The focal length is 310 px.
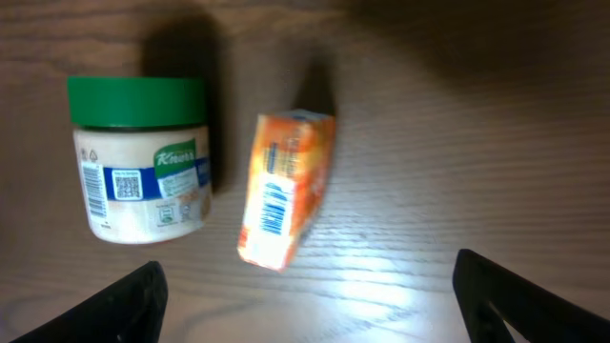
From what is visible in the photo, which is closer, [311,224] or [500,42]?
[500,42]

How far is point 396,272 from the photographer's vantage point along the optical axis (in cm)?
19.1

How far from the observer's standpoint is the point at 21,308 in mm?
295

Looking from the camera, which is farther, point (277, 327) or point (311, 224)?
point (277, 327)

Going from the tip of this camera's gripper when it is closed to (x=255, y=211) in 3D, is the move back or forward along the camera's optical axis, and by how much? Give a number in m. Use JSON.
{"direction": "forward", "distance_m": 0.050}

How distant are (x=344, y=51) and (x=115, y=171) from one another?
0.13m

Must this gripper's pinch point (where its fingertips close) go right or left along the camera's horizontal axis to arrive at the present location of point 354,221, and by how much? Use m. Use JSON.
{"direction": "right", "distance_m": 0.032}

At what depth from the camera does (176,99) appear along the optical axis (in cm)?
14.8

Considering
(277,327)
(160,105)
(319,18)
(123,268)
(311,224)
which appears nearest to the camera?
(160,105)

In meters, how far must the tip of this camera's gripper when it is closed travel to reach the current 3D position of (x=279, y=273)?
0.12

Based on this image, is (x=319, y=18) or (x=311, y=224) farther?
(x=311, y=224)

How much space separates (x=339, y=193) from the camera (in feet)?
0.61

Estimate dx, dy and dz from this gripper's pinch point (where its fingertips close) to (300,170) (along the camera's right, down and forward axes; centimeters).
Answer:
(0.0, -3.5, 4.1)

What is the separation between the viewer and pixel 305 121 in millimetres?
134

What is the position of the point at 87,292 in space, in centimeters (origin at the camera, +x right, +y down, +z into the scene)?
(-18.8, 10.7, 26.7)

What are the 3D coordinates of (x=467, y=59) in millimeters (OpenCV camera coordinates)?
(83, -55, 154)

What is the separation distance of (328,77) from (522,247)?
0.14 meters

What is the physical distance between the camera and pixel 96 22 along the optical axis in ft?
0.66

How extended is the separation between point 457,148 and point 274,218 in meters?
0.10

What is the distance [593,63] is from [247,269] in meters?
0.22

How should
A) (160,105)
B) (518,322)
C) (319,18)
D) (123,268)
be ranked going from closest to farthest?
(518,322) < (160,105) < (319,18) < (123,268)

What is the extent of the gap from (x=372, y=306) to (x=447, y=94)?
0.14 m

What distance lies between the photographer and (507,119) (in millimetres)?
156

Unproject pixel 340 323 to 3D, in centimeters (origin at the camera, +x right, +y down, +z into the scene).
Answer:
(2.6, 10.5, 21.0)

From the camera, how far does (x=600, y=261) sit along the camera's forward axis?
161mm

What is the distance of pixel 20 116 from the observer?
0.24m

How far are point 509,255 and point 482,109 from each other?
84mm
